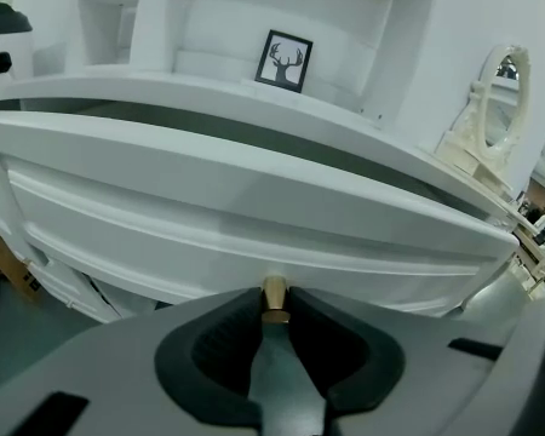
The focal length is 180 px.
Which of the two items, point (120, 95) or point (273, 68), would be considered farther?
point (273, 68)

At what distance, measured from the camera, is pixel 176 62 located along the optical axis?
47.3cm

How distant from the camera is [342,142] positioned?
112mm

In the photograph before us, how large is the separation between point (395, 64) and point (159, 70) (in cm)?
74.8

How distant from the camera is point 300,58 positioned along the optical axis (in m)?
0.477

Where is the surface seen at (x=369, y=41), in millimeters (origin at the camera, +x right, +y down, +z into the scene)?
(357, -635, 441)

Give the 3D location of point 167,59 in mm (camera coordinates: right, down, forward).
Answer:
(-353, -513, 429)

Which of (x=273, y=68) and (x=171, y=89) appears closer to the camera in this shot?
(x=171, y=89)

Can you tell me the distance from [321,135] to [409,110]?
531 mm

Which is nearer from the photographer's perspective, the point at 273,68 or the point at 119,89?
the point at 119,89

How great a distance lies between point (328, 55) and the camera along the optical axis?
48.4 centimetres

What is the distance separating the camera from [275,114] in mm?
106

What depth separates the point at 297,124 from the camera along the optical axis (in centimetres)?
10.9

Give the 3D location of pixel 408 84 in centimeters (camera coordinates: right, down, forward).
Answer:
(37.5, -35.9, 35.1)

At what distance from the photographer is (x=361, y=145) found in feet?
0.372

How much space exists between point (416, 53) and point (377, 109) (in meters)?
0.209

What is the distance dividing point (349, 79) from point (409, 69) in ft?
0.791

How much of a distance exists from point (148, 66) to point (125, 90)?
50.1cm

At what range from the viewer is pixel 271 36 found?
443mm

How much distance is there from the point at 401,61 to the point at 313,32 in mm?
314

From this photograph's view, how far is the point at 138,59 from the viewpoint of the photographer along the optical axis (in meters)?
0.319
